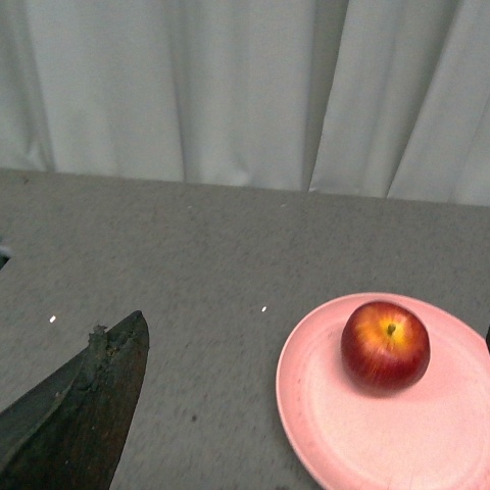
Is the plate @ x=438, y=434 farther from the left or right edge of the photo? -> left
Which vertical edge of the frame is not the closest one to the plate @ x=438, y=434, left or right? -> left
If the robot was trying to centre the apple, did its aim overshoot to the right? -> no
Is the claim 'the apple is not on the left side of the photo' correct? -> yes
